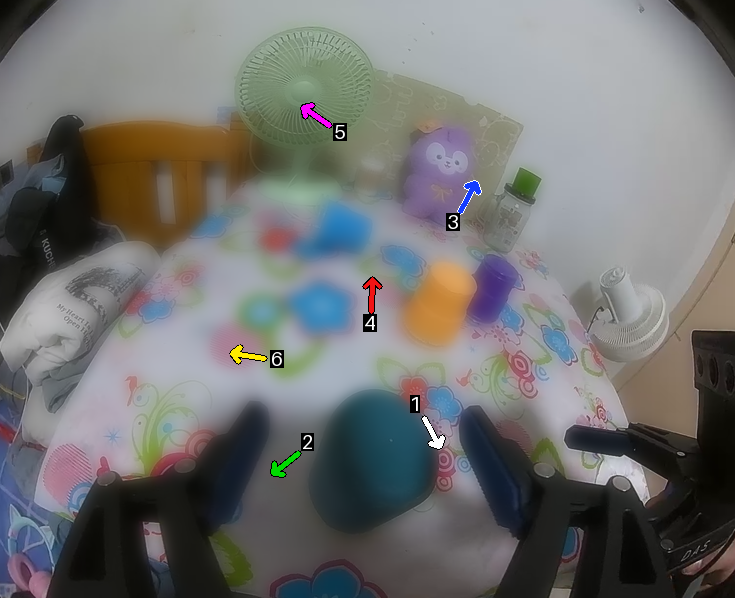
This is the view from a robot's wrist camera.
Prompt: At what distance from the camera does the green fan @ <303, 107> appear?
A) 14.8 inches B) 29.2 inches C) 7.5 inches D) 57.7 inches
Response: A) 14.8 inches

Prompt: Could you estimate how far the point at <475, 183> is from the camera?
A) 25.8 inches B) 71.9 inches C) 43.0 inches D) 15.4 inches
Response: A) 25.8 inches

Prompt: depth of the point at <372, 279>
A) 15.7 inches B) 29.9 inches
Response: A) 15.7 inches

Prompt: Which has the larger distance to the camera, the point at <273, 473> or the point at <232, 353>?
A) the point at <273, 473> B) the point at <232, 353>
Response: B) the point at <232, 353>

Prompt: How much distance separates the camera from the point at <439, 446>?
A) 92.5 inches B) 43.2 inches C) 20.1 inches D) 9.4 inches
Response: D) 9.4 inches

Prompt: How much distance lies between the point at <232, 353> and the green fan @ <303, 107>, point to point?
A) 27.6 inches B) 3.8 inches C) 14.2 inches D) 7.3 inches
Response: C) 14.2 inches

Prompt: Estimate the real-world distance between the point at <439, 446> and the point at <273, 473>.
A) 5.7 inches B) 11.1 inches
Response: A) 5.7 inches

